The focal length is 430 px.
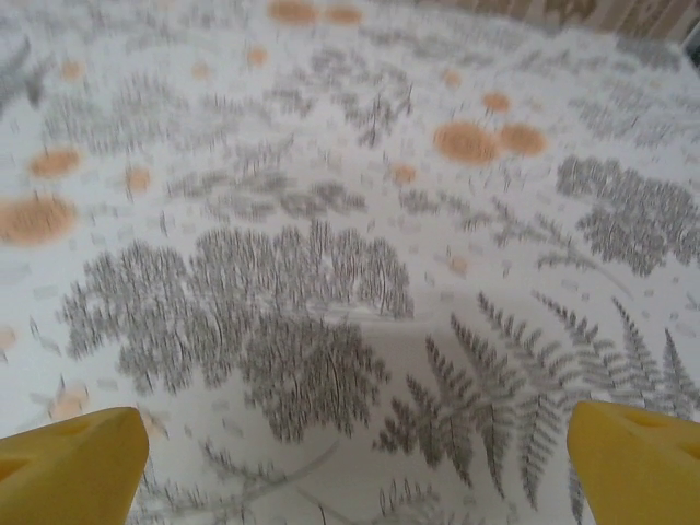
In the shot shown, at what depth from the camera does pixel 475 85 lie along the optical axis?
1.010 ft

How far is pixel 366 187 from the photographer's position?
0.793ft

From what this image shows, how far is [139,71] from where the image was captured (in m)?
0.274

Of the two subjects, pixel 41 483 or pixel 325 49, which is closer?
pixel 41 483

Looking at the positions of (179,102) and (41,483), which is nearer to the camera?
(41,483)

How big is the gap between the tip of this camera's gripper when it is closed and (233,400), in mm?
94

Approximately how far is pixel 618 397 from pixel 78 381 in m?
0.231

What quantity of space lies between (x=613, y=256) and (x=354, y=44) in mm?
231

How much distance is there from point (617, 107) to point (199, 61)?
303mm

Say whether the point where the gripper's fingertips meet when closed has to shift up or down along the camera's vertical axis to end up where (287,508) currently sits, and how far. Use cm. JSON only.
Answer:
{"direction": "down", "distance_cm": 5.3}

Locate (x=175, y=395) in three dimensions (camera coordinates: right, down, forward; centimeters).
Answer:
(-7.1, 5.3, 16.9)

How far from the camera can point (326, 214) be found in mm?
228

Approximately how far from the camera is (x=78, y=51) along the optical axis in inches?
10.95

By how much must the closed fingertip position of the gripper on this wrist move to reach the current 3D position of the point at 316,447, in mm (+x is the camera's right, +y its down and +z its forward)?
(-15, 36, 72)

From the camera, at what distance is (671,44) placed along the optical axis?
0.376 meters

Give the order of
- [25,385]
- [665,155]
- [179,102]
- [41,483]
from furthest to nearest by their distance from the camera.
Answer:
[665,155]
[179,102]
[25,385]
[41,483]

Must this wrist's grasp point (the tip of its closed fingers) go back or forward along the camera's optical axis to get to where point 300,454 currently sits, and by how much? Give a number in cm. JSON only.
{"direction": "forward", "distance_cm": 7.0}

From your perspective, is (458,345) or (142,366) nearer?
(142,366)

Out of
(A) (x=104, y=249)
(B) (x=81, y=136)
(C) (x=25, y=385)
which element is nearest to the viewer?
(C) (x=25, y=385)

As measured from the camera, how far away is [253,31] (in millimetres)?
314

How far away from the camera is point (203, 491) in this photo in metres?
0.153

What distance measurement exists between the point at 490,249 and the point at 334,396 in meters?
0.114

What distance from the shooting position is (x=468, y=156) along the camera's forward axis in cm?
26.6

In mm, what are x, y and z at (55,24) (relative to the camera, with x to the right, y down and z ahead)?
(-206, -164, 291)

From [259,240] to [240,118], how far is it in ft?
0.303

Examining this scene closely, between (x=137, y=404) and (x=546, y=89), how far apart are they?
13.02 inches

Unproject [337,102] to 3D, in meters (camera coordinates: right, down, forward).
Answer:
(-0.010, -0.105, 0.280)
